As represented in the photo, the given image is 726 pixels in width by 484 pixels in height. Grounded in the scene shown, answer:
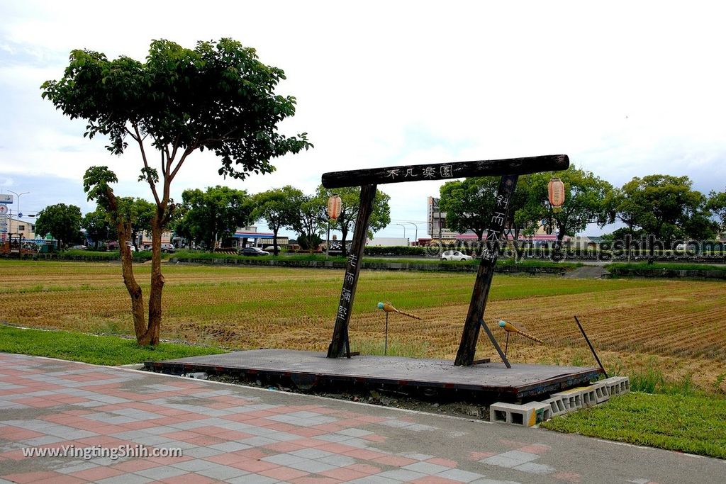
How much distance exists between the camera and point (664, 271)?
154 feet

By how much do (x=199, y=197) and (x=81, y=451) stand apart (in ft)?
227

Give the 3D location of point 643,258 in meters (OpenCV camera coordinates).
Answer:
(25.85, 1.50, 61.75)

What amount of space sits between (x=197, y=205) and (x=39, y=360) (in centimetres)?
6393

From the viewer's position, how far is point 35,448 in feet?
18.9

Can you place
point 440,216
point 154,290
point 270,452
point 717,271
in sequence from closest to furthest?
point 270,452, point 154,290, point 717,271, point 440,216

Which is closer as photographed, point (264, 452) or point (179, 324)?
point (264, 452)

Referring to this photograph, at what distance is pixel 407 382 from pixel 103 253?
70.6m

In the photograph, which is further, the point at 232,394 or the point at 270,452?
the point at 232,394

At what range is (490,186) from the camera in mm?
62531

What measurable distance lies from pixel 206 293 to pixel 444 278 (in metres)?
20.4

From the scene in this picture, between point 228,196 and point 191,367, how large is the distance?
6462 centimetres

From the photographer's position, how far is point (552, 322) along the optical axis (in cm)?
1995

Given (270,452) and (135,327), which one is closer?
(270,452)

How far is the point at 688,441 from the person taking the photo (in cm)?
618

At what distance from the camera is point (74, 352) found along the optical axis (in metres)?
11.6

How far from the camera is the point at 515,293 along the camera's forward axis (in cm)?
3316

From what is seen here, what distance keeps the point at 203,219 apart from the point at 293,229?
10.4 m

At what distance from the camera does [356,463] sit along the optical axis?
5531mm

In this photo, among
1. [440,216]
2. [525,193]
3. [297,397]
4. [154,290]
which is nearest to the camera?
[297,397]

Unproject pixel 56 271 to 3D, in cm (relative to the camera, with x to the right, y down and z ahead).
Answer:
(-2104, 204, 4597)

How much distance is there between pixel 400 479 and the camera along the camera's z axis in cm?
512

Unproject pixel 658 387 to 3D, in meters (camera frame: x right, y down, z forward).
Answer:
(4.21, 2.07, 9.55)
